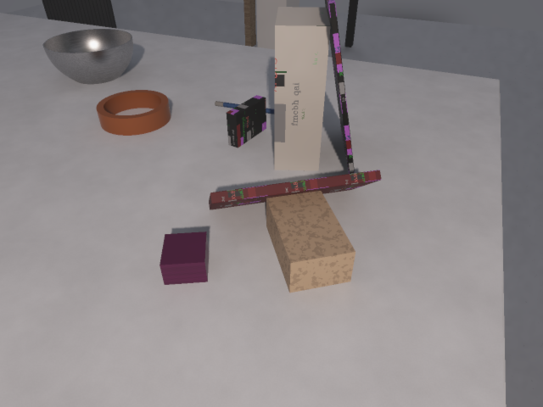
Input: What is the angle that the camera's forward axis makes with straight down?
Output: ~53°.
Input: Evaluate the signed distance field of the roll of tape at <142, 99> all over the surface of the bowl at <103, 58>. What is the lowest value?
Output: ~3.5 in.
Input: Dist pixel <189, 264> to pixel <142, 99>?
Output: ~14.1 in.
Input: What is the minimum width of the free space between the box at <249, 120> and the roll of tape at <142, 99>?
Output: ~4.2 in.
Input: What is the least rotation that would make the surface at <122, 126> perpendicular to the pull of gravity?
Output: ~90°.
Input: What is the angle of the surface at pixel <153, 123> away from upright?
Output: ~0°.
